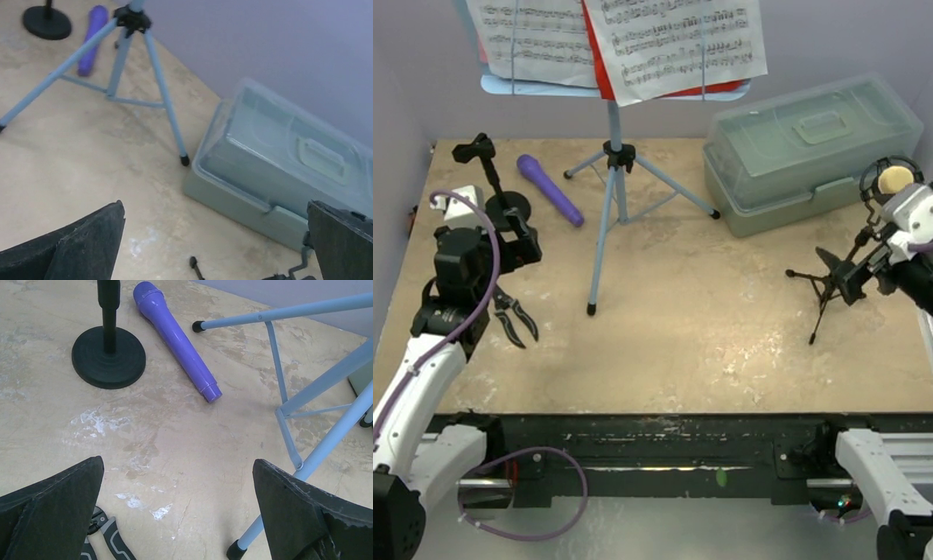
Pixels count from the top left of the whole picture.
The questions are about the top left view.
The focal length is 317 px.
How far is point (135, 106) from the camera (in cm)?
74.1
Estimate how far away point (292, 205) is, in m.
0.58
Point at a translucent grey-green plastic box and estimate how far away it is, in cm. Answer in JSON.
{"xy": [300, 162], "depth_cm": 55.6}
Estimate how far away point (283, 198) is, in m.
0.57
